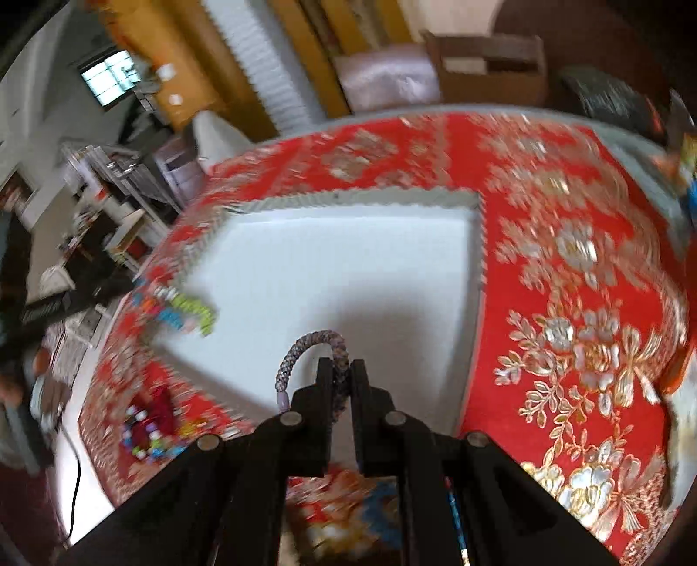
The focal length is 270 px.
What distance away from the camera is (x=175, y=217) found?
2.094 m

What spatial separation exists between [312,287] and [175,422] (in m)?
0.204

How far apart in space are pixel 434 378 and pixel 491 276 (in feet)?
0.320

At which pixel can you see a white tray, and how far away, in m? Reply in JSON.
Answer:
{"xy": [330, 261], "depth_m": 0.259}

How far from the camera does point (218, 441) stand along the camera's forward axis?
0.213ft

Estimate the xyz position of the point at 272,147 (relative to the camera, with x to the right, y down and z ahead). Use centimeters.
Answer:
(-14.6, -34.1, 52.4)

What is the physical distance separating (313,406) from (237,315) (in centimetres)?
20.3

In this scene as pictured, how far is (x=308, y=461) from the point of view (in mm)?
65

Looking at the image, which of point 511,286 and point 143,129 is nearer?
point 511,286

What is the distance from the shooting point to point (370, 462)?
6.5 centimetres

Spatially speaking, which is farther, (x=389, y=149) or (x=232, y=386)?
(x=389, y=149)

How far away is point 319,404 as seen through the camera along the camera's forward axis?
3.44 inches

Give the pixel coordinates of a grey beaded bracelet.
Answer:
(304, 343)

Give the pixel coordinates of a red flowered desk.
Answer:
(566, 304)

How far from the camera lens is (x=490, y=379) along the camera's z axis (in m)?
0.152

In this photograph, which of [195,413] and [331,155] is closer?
[195,413]

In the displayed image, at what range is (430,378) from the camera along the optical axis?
16.7cm

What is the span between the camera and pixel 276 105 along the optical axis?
0.944 metres

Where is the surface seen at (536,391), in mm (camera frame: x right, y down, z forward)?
(133, 62, 132)

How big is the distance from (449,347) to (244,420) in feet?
0.499

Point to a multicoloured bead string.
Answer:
(191, 311)
